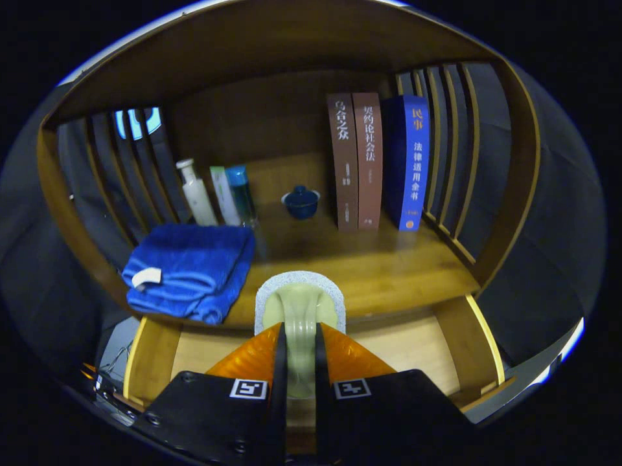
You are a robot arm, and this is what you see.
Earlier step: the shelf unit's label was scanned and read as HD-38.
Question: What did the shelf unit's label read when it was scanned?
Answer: It read HD-38.

Question: For the log: distance between the white bottle at (195, 193) and the object at (395, 272)? Measure in centimetres.
Answer: About 41.4 cm.

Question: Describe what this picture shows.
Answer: A gripper with black and orange fingers is in front of a wooden shelf that holds books, bottles, a small blue lidded pot and a blue towel.

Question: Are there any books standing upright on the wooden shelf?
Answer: Yes, there are books standing upright on the shelf.

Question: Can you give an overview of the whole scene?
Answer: A wide-angle view shows a wooden shelf unit with slatted sides and an open drawer-like compartment below. Bottles and a folded blue towel are on the left, a small dark blue lidded container is in the middle, and thick books stand on the right. The gripper reaches in from the bottom, with a pale greenish object between its fingers.

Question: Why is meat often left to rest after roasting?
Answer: Resting helps the meat hold on to its juices when it is sliced.

